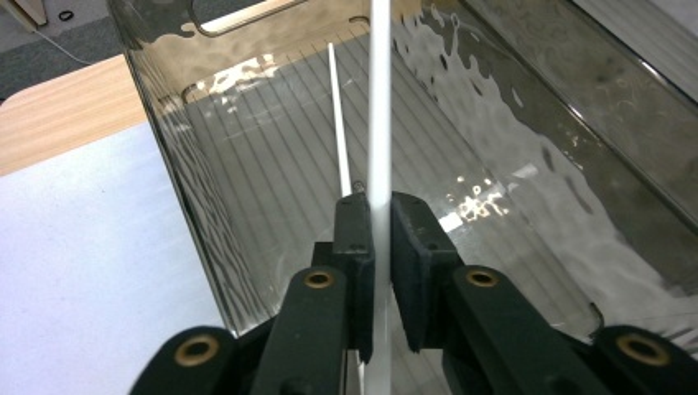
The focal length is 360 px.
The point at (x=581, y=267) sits 0.191 m from the camera.
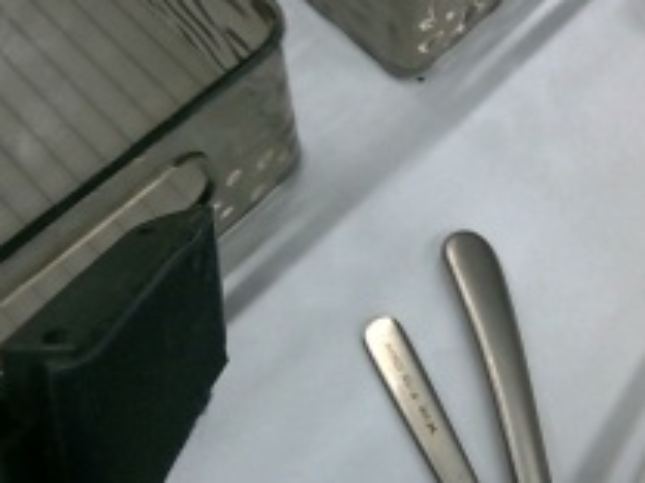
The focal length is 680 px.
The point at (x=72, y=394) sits 0.067 m from the camera.
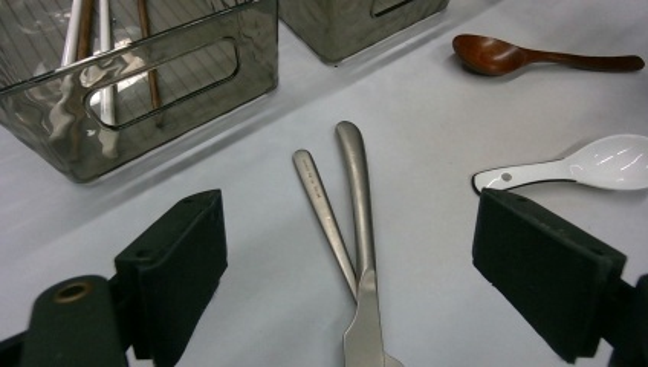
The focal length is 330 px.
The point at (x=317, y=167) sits 0.223 m from the camera.
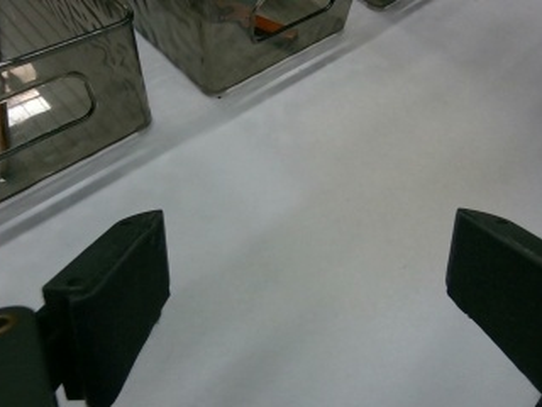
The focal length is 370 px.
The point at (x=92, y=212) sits 0.210 m from the camera.
